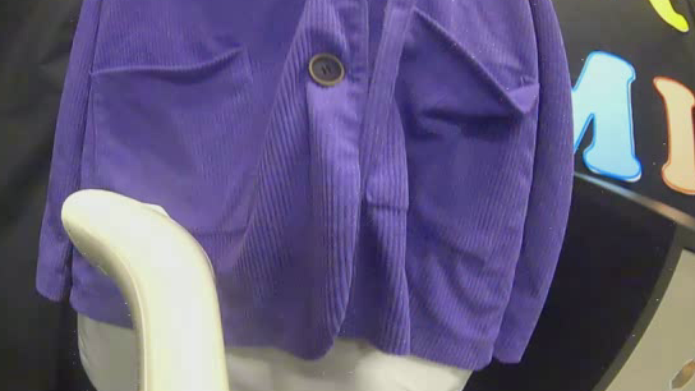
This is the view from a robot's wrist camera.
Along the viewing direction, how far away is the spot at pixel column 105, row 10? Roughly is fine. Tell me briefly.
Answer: Depth: 28 cm.
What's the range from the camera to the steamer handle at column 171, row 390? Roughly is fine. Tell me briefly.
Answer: Around 10 cm.
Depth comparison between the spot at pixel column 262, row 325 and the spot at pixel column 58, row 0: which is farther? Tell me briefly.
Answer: The spot at pixel column 58, row 0 is farther.
